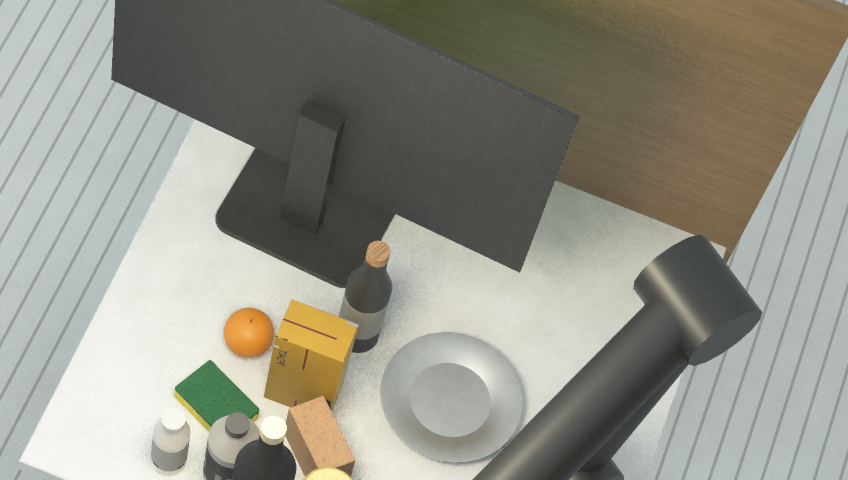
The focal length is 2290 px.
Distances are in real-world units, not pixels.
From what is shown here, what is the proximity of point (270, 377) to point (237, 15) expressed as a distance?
47.9 cm

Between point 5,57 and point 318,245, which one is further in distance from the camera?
point 5,57

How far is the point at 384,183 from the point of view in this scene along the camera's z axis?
119.87 inches

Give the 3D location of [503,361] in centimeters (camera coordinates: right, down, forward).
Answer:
(10.8, 16.6, 311.7)

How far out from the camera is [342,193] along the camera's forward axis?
3.217 m

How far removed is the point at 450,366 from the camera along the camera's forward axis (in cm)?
311.3

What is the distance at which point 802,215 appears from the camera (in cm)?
415.4

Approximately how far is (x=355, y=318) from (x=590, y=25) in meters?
0.494

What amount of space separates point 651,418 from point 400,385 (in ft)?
1.143

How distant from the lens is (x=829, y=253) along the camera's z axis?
4122mm

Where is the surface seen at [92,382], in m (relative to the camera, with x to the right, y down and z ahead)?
(-0.439, 0.189, 3.028)

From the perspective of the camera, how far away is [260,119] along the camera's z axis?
3051 mm

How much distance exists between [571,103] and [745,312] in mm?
589

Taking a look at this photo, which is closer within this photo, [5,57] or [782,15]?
[782,15]

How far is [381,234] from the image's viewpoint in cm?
319.3

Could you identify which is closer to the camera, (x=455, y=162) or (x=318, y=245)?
(x=455, y=162)

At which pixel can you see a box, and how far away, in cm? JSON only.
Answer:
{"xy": [317, 438], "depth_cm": 295.2}

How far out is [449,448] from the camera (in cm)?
304.4
